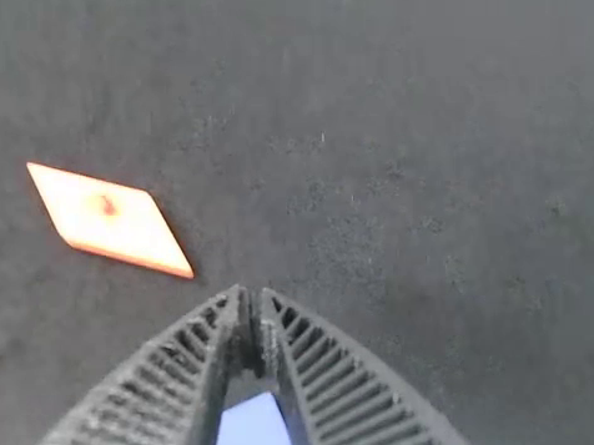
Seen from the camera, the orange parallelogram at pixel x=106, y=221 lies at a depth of 210 millimeters.
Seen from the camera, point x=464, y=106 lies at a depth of 251 millimeters.
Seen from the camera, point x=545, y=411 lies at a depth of 193 millimeters.
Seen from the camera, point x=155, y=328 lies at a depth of 201 millimeters.
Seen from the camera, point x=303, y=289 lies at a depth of 209 millimeters.
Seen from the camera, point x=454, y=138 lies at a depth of 243 millimeters.
